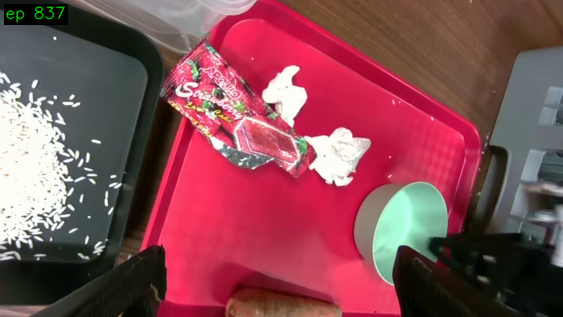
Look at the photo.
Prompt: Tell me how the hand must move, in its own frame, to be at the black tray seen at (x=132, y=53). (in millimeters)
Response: left: 111 millimetres, up: 50 millimetres and forward: 153 millimetres

